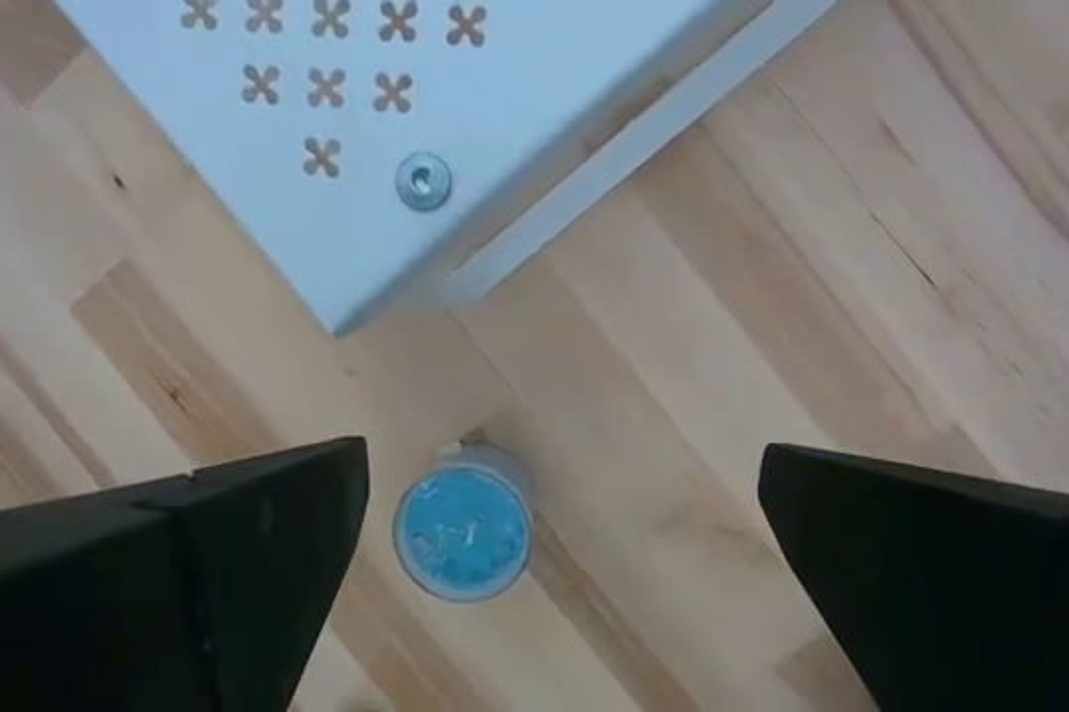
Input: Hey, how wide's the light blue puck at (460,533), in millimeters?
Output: 50mm
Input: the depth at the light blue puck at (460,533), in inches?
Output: 9.4in
